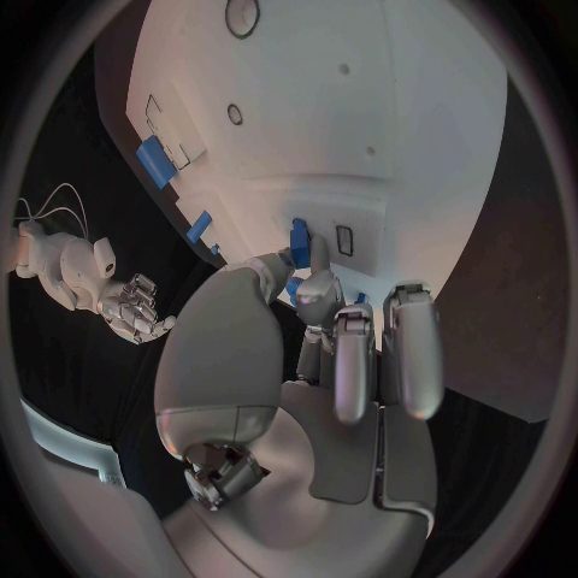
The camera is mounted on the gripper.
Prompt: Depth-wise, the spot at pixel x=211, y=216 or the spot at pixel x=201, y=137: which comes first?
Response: spot at pixel x=201, y=137

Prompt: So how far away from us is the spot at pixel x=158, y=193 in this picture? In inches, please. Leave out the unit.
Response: 12.0

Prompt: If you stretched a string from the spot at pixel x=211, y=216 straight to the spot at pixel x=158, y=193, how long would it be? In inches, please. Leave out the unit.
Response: 10.7

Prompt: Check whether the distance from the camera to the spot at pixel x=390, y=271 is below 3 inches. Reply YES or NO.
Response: NO

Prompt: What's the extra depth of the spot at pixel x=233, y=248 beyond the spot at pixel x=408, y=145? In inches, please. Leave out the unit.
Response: 7.4

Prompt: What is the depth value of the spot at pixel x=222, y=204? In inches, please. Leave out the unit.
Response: 7.2

